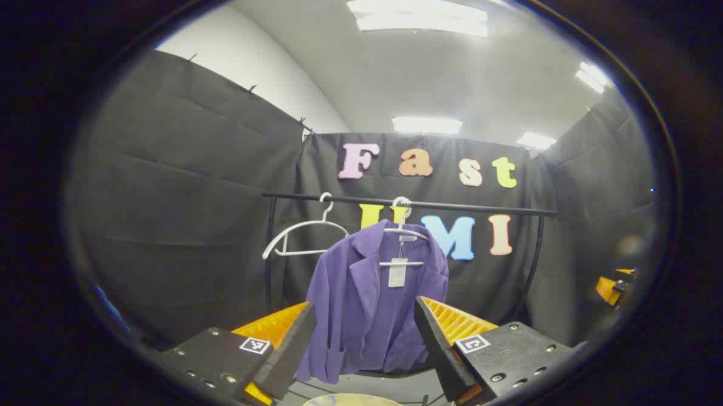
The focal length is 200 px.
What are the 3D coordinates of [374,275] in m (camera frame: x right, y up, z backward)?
(0.031, -0.195, -0.431)

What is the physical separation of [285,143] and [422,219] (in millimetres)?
1221

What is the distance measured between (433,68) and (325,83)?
1.466m

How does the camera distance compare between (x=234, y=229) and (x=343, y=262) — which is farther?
(x=234, y=229)

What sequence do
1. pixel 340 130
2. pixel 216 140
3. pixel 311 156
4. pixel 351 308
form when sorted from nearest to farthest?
pixel 351 308 → pixel 216 140 → pixel 311 156 → pixel 340 130

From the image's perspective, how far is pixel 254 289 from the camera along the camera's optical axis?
989 millimetres

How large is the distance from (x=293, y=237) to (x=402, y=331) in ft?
3.308

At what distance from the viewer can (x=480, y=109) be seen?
7.475 feet

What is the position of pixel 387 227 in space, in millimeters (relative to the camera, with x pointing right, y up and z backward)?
(73, -79, -533)

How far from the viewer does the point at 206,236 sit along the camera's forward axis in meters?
0.790

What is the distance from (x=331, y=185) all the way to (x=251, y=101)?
3.215 feet

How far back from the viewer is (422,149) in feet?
4.559

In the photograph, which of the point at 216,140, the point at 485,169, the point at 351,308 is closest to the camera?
the point at 351,308

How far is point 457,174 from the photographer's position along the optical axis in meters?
1.265

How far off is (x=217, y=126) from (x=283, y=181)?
68.4 cm

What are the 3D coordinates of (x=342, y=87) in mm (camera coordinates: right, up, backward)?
(-263, 1871, -2293)

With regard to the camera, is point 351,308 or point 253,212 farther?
point 253,212

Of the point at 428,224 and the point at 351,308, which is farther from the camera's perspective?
the point at 428,224

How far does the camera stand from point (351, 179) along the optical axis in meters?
1.427

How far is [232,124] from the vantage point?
0.950 metres

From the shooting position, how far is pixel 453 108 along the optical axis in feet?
7.979

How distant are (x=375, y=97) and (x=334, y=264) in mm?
2862

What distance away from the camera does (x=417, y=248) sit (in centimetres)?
54.7
